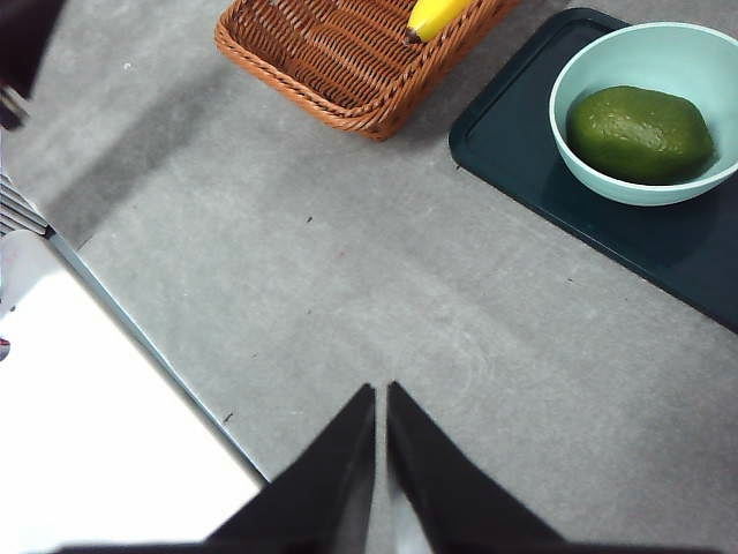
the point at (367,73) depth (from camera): 44.4 cm.
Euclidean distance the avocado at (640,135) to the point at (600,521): 22.1 cm.
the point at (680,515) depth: 27.8 cm.
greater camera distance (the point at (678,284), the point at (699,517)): The point at (678,284).
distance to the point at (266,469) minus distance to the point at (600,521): 5.9 cm.
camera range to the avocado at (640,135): 30.7 cm.
